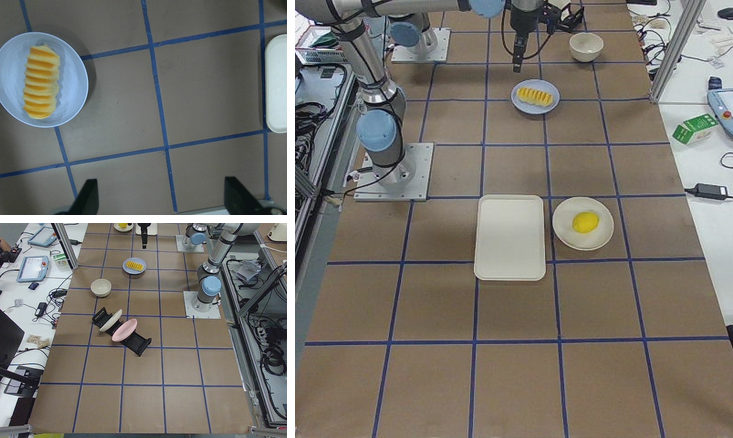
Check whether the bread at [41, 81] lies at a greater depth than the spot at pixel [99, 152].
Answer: no
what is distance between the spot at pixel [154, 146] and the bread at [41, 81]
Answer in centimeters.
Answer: 28.6 cm
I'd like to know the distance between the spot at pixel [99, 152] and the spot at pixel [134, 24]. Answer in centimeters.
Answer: 30.3 cm
